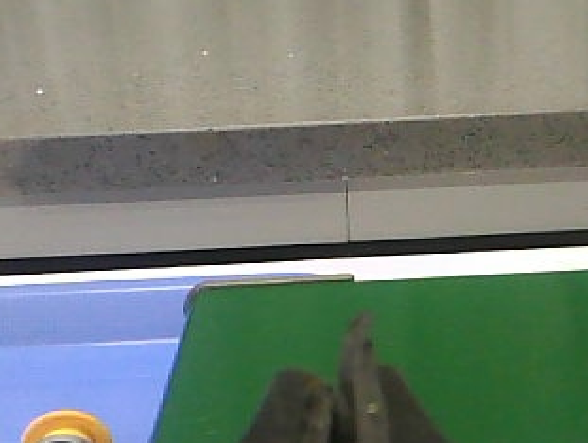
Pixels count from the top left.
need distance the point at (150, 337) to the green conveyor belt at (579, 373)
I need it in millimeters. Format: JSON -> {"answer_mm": 263}
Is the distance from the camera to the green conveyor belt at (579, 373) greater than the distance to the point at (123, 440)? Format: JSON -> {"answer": false}
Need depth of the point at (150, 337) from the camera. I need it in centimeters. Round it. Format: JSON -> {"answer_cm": 53}
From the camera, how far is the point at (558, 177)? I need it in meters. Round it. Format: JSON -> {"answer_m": 0.59}
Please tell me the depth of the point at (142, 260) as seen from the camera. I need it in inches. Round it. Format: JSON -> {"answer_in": 25}
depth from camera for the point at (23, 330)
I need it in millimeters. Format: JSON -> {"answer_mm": 536}
